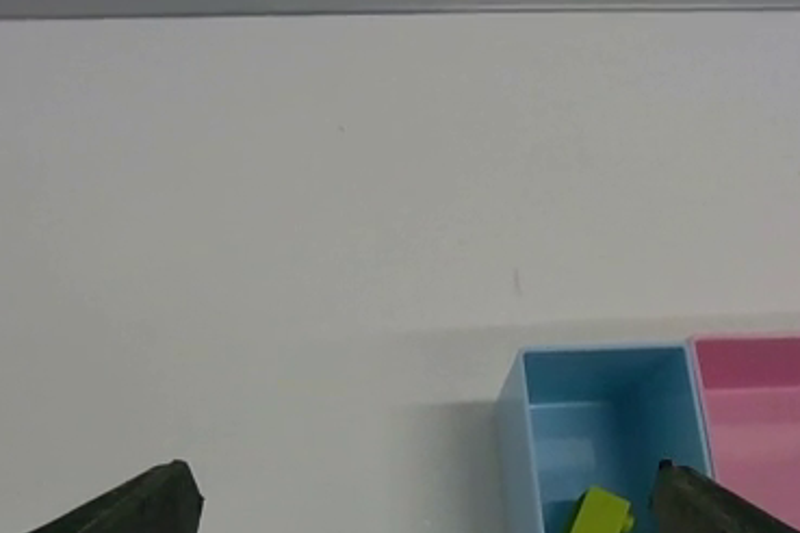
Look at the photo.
Distance from the claw tips to the light blue bin at (x=588, y=412) is estimated at 27.4 centimetres.
